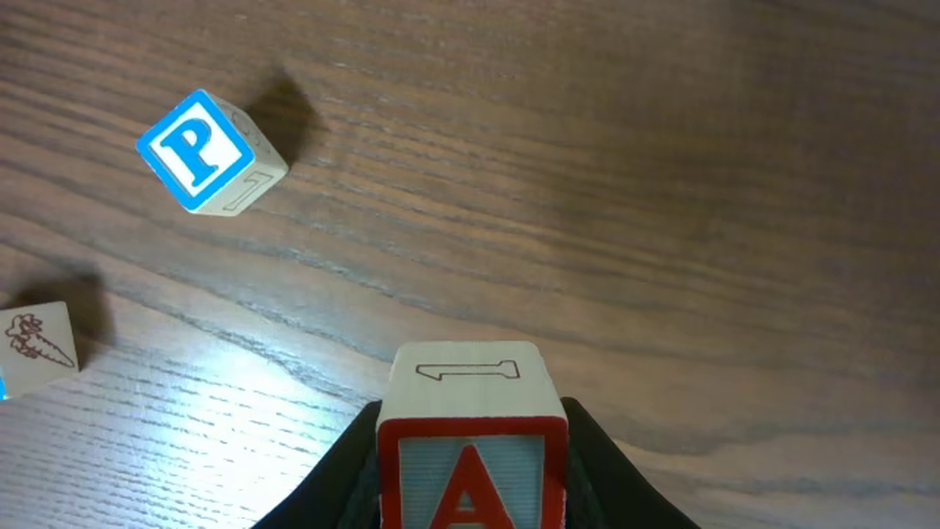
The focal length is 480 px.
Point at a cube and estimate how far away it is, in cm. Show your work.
Pixel: (37, 353)
Edges: (25, 308), (40, 386)
Span in pixels = √((40 - 25)² + (386 - 308)²) = 79 px
True span ≈ 2.8 cm
Depth = focal length · true span / span in pixels = 480 · 2.8 / 79 = 17.0 cm
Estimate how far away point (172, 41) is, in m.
0.179
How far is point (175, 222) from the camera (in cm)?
18.3
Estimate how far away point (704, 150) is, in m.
0.179
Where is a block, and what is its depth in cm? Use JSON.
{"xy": [207, 152], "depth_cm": 15.1}
